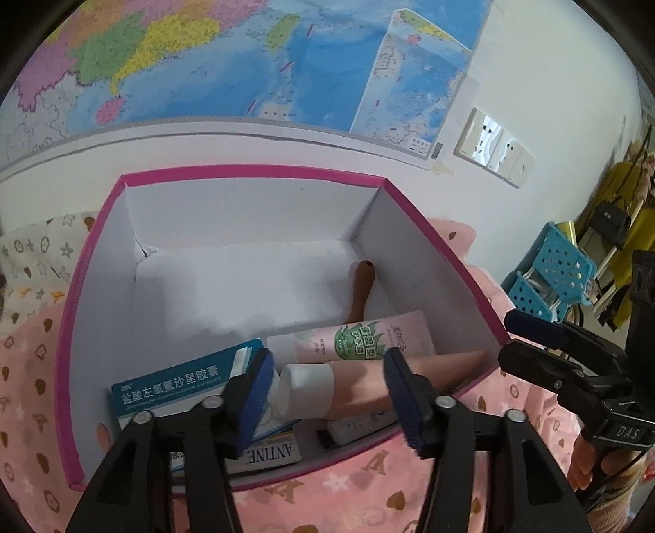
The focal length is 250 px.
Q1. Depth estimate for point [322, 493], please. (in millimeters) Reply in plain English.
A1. 145 millimetres, roughly.

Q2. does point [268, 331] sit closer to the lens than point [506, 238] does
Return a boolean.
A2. true

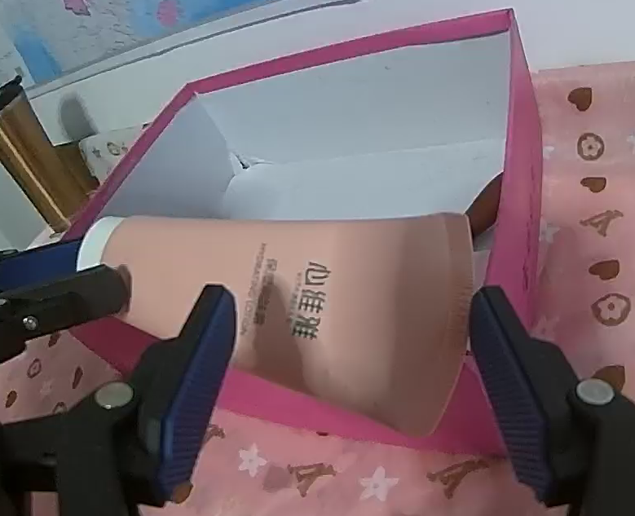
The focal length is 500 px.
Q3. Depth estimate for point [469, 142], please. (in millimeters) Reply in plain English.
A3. 365 millimetres, roughly.

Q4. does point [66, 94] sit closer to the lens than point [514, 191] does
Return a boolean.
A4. false

